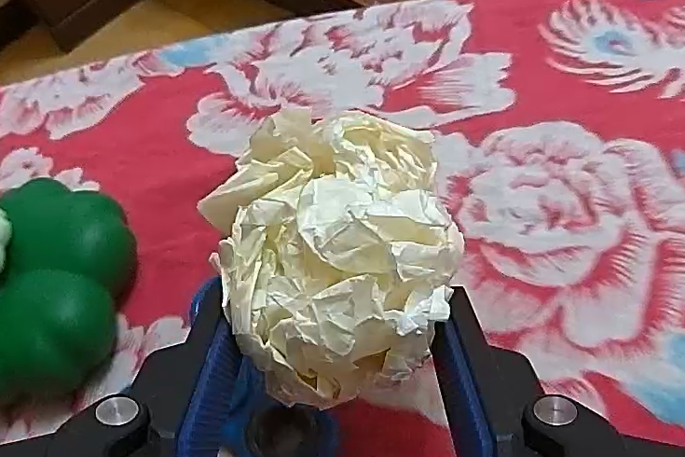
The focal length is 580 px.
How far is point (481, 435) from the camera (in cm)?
7.3
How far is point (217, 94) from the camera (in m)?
0.255
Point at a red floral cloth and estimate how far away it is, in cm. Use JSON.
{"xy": [680, 353], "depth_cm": 13.2}
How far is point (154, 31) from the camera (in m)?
1.397
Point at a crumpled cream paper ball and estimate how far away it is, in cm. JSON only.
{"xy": [342, 260], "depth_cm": 10.4}
